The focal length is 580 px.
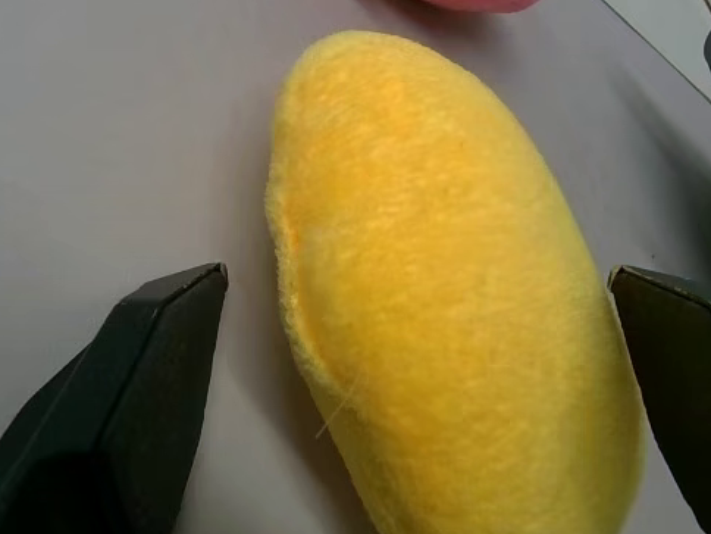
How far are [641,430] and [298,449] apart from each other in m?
0.06

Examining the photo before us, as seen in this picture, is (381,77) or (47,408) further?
(381,77)

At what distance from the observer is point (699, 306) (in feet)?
0.25

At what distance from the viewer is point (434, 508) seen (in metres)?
0.08

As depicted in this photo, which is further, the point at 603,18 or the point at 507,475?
the point at 603,18

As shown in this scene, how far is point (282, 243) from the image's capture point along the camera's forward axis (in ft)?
0.30

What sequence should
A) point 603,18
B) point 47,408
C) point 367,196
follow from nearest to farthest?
point 47,408 → point 367,196 → point 603,18

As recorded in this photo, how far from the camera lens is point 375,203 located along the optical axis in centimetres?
8.7

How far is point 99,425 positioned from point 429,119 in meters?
0.07

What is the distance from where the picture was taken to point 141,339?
7.0 cm

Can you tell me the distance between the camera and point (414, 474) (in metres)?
0.08

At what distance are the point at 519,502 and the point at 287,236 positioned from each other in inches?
1.99

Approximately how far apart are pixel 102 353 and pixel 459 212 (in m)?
0.05

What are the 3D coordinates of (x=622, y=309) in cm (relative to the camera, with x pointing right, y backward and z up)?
(4.5, -9.7, -0.7)

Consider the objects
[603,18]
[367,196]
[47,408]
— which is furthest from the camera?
[603,18]

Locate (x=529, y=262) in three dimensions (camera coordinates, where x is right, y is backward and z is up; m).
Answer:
(0.027, -0.088, 0.001)

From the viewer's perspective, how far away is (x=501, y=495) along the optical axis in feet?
0.25

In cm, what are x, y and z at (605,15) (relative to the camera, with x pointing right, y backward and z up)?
(14.1, -31.7, 14.2)

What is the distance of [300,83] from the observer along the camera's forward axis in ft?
0.34

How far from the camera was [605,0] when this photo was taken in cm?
32.9
